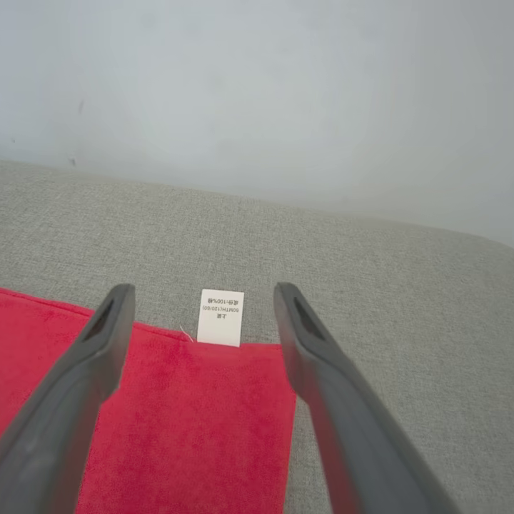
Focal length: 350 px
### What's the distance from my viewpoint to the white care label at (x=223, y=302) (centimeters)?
20.8

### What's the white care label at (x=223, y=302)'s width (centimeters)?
2.5

